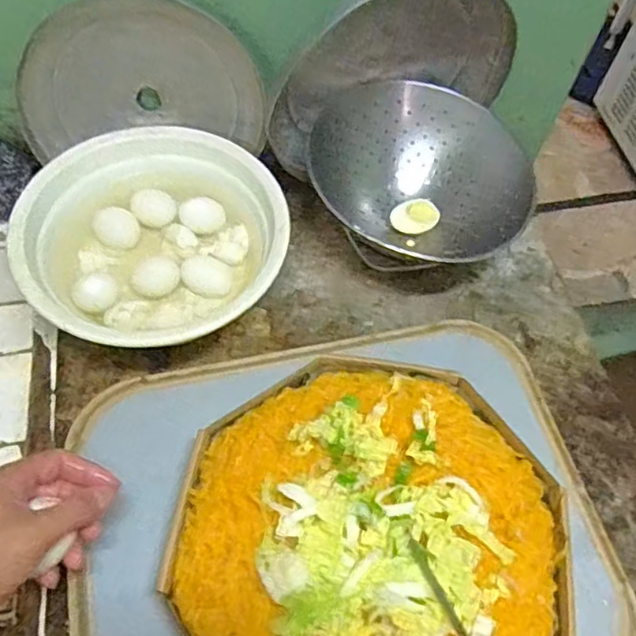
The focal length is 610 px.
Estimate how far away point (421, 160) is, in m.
0.621
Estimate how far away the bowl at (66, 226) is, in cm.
62.0
